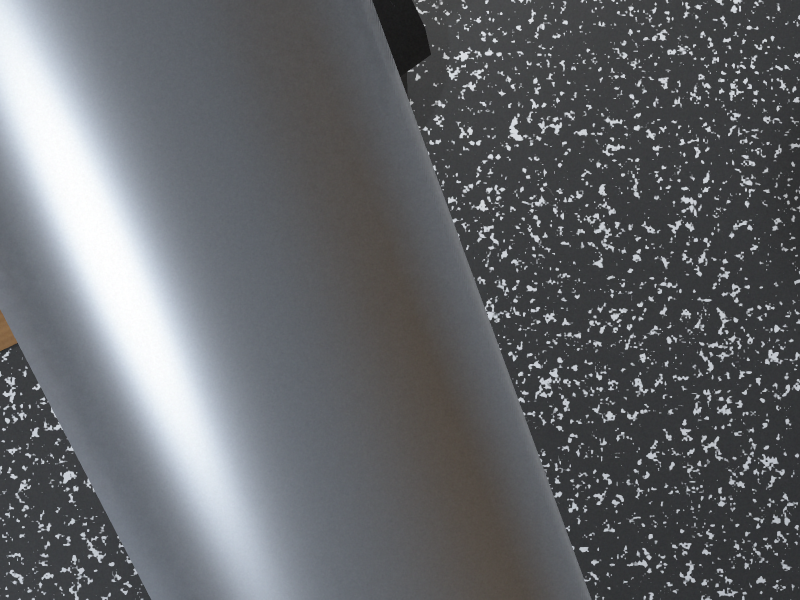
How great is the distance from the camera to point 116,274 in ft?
0.567

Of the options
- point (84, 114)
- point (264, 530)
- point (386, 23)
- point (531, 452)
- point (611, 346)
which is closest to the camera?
point (84, 114)

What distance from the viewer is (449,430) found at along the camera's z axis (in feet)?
0.639

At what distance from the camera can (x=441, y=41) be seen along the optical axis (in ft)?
1.981

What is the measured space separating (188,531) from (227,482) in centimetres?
1.4

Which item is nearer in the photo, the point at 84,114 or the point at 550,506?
the point at 84,114

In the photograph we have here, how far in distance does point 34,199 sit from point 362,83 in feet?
0.182

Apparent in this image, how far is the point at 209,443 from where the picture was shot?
18.2cm

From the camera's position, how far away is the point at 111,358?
18.0cm

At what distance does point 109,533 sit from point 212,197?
1.506ft

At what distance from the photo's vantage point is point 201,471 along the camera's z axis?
18.5 cm

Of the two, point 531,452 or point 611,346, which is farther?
point 611,346

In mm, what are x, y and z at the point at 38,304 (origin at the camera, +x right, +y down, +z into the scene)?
(-58, 1, 181)

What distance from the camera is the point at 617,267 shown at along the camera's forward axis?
1.964 feet

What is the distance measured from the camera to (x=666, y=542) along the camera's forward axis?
59.2 cm

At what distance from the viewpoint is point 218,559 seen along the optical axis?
19.2cm

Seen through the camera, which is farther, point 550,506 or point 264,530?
point 550,506

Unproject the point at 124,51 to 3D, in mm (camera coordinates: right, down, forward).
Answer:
(-40, -36, 162)

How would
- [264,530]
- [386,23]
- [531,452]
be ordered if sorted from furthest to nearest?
[386,23]
[531,452]
[264,530]

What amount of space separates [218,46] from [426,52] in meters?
0.314

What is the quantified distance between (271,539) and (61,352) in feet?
0.152

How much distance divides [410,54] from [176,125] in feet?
1.013

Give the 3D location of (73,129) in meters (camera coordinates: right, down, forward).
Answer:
(-0.048, -0.025, 0.164)
